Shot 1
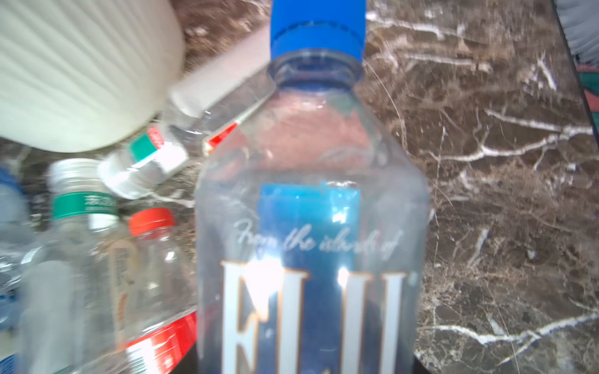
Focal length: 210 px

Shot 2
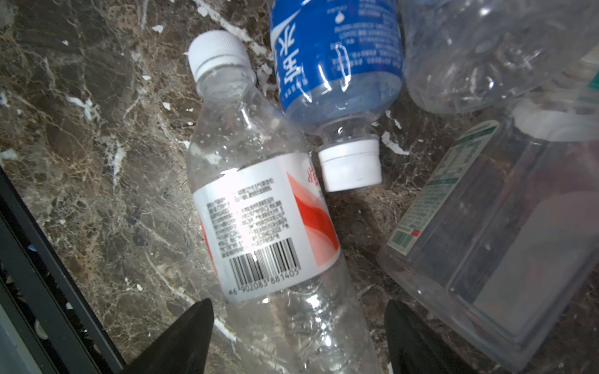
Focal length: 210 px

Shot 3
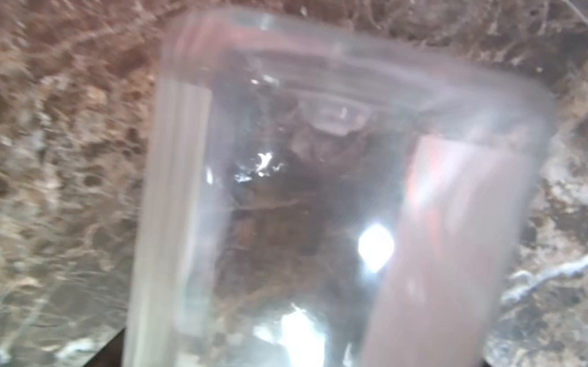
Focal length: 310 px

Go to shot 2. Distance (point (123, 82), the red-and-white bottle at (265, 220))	16.5 cm
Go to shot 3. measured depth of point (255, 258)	11.3 cm
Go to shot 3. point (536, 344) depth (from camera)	11.1 cm
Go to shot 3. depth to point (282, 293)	11.4 cm
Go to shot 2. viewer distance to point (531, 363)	13.3 cm
